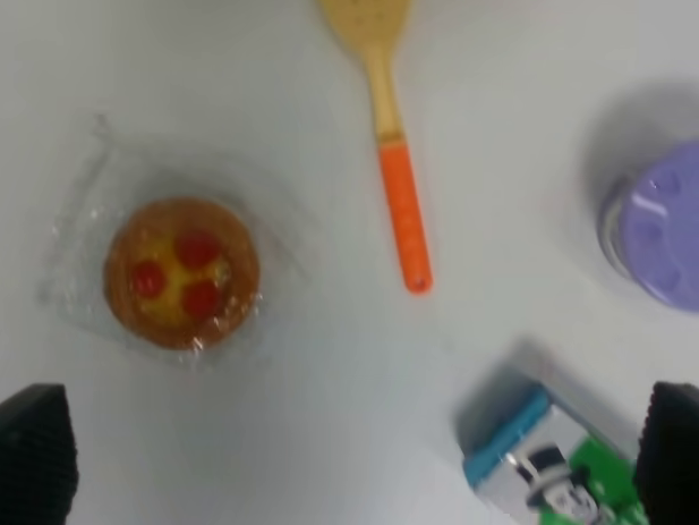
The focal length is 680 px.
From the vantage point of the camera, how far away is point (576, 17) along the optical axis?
31.5cm

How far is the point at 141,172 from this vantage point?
0.324 m

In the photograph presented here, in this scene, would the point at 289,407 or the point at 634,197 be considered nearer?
the point at 634,197

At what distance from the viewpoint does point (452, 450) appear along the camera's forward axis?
349 millimetres

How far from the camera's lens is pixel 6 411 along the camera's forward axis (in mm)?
103

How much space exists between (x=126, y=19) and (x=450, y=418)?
0.808 ft

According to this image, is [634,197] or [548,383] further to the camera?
[548,383]

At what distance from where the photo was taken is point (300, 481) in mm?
348

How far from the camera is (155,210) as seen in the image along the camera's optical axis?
11.61 inches

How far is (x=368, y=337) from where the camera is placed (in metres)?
0.338

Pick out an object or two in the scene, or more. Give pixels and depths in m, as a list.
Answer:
- spatula (389, 136): 0.315 m

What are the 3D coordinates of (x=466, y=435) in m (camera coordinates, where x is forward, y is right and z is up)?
(0.346, 0.059, -0.087)

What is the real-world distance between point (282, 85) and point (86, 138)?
9.6cm

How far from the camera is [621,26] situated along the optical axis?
31.5cm

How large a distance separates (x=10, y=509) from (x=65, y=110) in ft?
0.862

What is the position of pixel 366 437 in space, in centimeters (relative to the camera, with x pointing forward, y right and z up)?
(34.5, 0.9, -8.8)

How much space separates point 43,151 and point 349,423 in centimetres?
19.7

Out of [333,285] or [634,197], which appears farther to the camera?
[333,285]
